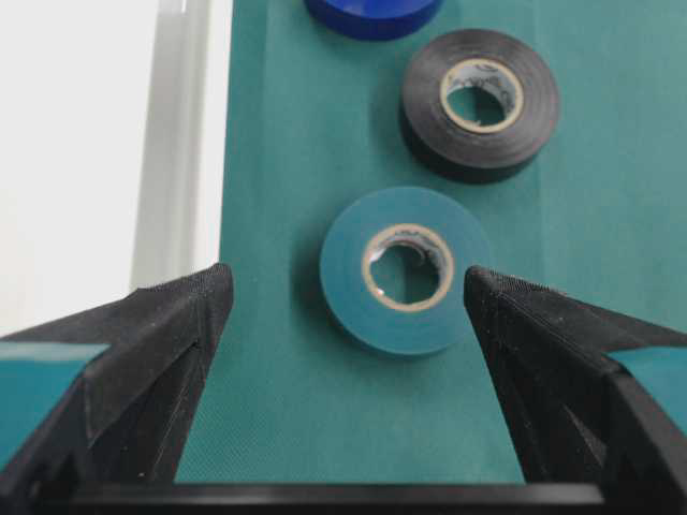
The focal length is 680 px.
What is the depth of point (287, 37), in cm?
32.8
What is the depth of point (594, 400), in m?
0.097
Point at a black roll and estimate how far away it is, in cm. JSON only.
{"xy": [466, 150], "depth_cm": 29.5}
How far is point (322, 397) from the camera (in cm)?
27.6
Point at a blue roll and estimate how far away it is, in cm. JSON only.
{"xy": [419, 219], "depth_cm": 28.5}
